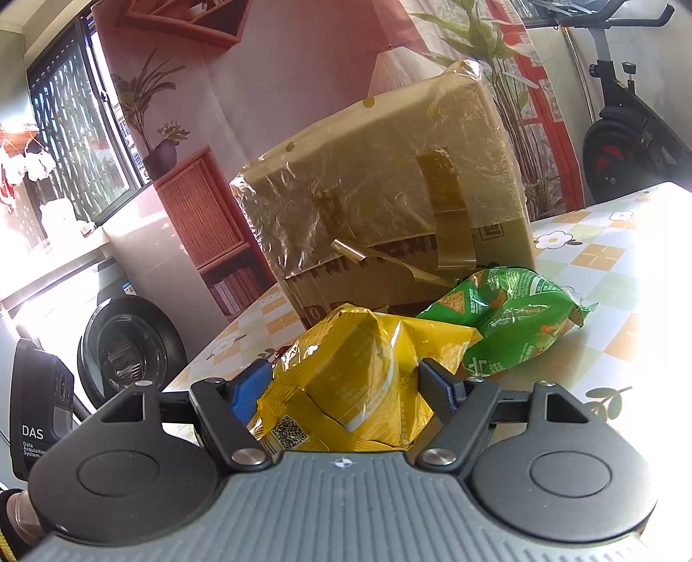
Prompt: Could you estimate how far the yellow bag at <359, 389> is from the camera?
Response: About 0.116 metres

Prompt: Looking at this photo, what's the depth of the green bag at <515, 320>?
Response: About 0.171 metres

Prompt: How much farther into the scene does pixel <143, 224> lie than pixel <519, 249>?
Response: About 0.930 metres

